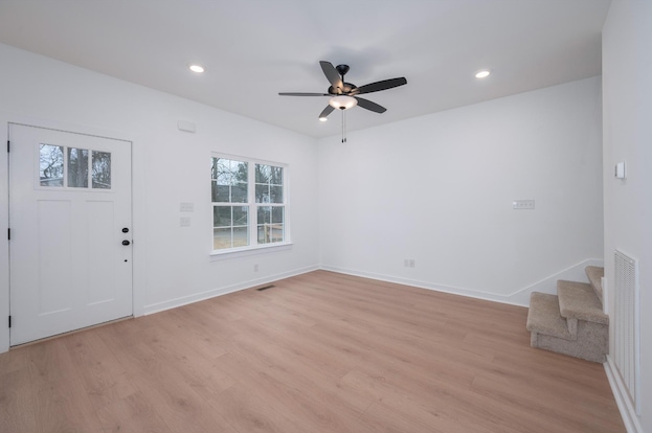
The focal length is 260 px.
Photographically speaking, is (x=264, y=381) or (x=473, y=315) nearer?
(x=264, y=381)

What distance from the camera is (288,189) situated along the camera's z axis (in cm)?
532

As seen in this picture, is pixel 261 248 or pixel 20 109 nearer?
pixel 20 109

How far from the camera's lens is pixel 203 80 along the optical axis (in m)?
3.21

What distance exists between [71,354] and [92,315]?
0.66 metres

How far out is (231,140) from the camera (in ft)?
14.1

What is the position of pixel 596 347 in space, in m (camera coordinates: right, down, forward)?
(2.34, 1.14, 2.25)

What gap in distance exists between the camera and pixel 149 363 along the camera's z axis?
2.27 metres

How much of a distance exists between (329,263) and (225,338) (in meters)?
3.23

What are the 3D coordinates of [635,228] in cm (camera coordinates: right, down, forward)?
(184, 7, 154)

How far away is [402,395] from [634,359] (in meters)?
1.37

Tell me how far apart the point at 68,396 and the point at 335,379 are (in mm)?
1931

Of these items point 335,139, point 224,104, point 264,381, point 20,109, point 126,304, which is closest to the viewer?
point 264,381

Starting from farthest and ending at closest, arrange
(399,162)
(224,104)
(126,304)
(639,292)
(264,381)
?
1. (399,162)
2. (224,104)
3. (126,304)
4. (264,381)
5. (639,292)

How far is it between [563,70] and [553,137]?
2.58 ft

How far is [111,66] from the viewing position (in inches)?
114

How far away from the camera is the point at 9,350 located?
2.48 metres

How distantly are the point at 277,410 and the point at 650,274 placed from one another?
2267 mm

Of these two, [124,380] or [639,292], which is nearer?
[639,292]

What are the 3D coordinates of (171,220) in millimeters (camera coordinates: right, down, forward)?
(-2146, 50, 3615)

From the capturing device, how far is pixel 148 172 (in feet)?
11.2

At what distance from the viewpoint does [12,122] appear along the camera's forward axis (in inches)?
100

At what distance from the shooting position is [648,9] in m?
1.38
